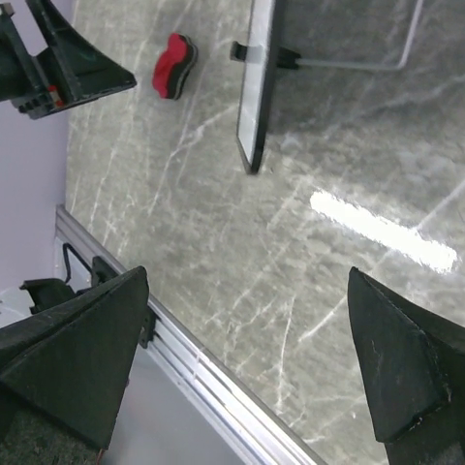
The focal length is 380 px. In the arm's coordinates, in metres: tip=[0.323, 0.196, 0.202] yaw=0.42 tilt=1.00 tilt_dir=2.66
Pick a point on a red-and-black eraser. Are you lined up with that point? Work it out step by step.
Red-and-black eraser: at (173, 64)
Spot straight below the gripper: (431, 227)
Offset right in the image ~ -0.286 m
Offset up in the image ~ 0.163 m
Image right, in the arm's axes = (cos(yaw), sin(yaw)) = (cos(0.42), sin(0.42)) = (0.913, 0.408)
Image up, in the arm's axes = (-sin(yaw), cos(yaw)) = (-0.408, 0.913)
Move = offset right * image right + offset up * image up = -0.286 * (0.913, 0.408) + 0.163 * (-0.408, 0.913) = (-0.328, 0.032) m
New position = tip + move = (0.323, 0.196) + (-0.328, 0.032) = (-0.005, 0.228) m
Length of the move = sqrt((-0.328)**2 + 0.032**2) = 0.330 m
Lined up (within 0.02 m)? 0.330 >= 0.02, so no
